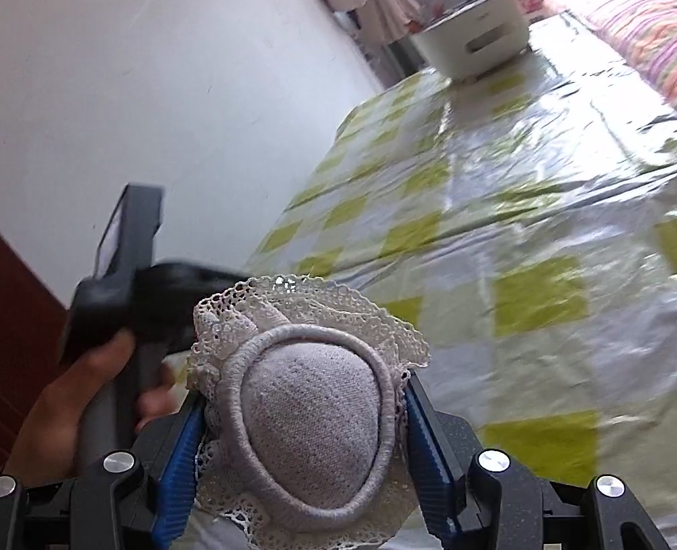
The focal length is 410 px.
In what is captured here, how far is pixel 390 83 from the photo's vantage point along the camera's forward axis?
1.72 meters

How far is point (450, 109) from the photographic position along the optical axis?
57.8 centimetres

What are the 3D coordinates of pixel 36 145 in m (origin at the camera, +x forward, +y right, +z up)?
(0.526, -0.494, 0.220)

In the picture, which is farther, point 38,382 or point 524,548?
point 38,382

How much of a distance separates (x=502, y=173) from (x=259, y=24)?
1.05 m

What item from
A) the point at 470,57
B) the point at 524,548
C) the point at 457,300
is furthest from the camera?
the point at 470,57

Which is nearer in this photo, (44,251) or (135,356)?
(135,356)

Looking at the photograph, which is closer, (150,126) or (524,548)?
(524,548)

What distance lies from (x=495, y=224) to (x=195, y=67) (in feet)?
2.73

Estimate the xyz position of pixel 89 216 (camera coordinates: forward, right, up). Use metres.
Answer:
(0.590, -0.410, 0.100)

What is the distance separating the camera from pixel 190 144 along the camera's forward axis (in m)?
0.79

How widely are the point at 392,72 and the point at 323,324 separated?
193.9 cm

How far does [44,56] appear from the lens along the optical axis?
545 millimetres

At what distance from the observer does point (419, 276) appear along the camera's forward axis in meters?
0.31

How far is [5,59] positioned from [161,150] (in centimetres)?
37.5

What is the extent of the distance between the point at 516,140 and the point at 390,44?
6.072 feet

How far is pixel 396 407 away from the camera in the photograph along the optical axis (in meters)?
0.10

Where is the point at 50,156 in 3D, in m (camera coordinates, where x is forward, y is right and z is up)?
(0.546, -0.474, 0.201)

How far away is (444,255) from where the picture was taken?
313 mm

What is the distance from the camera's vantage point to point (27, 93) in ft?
1.69

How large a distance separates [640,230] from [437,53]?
544mm

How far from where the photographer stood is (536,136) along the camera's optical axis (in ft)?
1.20

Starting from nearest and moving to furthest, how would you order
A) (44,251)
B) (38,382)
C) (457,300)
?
(457,300) → (38,382) → (44,251)
